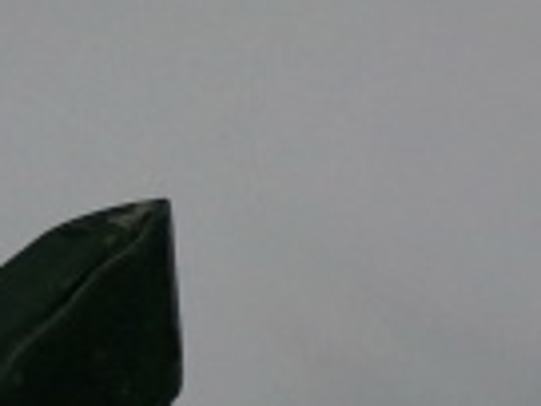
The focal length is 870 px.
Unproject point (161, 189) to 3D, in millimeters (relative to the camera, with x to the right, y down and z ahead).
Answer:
(-32, -5, 283)

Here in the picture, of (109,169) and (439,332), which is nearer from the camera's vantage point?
(439,332)

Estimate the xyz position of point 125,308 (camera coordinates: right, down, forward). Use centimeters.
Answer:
(-1.2, 0.9, 8.3)

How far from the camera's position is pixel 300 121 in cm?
29.2

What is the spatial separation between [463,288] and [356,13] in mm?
140

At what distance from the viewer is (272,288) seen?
0.804 feet

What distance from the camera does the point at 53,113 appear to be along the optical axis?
1.062ft

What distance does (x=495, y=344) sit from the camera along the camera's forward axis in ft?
0.704

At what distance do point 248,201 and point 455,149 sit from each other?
66 millimetres

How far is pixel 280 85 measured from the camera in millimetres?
308

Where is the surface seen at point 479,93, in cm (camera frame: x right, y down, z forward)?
(7.0, -3.7, 28.4)

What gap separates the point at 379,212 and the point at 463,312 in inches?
1.75

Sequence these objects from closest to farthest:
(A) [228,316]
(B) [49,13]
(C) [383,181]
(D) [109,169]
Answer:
(A) [228,316] < (C) [383,181] < (D) [109,169] < (B) [49,13]

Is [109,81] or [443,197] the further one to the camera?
[109,81]

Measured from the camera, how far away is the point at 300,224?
0.850ft

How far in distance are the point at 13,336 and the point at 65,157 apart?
23.9 cm

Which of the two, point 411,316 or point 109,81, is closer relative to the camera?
point 411,316

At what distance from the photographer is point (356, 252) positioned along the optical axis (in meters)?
0.247

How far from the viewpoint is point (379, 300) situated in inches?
9.19

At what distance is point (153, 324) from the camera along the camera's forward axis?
0.089 metres

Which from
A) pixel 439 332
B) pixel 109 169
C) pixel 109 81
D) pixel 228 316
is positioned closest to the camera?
pixel 439 332

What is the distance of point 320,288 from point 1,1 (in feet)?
0.714

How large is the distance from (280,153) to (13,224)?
82mm
